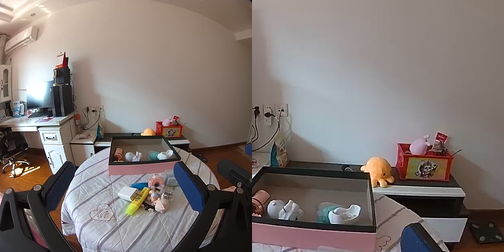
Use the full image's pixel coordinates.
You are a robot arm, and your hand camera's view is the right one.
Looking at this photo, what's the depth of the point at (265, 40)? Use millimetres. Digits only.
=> 1453
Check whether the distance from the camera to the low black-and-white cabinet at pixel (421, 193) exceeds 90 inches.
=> No
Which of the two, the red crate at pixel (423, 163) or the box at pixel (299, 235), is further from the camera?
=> red crate
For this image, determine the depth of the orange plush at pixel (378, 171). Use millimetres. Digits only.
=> 1374
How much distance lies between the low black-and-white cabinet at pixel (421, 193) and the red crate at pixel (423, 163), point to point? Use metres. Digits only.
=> 0.202
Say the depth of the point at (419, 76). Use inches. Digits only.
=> 63.0
